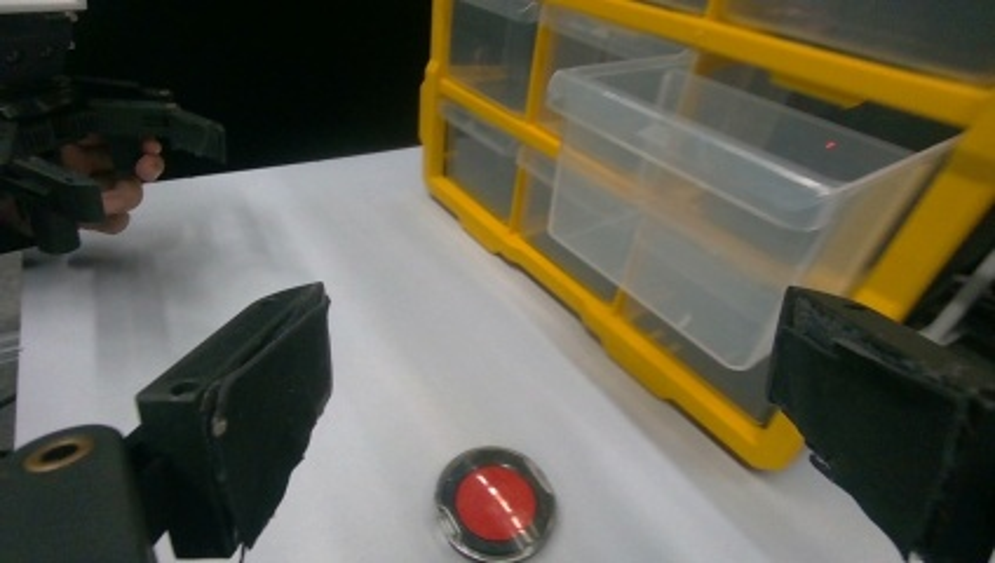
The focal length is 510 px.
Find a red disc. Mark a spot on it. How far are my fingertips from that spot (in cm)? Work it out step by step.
Where the fingertips would meet: pixel (536, 320), depth ~ 11.2 cm
Red disc: pixel (496, 496), depth ~ 25.7 cm
Ahead = object depth - fingertip depth = 25.7 - 11.2 = 14.5 cm
Right of the fingertips ~ -0.9 cm
Down from the fingertips ~ 10.0 cm
Total distance = sqrt(ahead**2 + right**2 + down**2) = sqrt(14.5**2 + (-0.9)**2 + 10.0**2) = 17.6 cm
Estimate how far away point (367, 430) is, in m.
0.290
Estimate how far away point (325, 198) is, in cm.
49.4
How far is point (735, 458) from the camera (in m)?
0.301
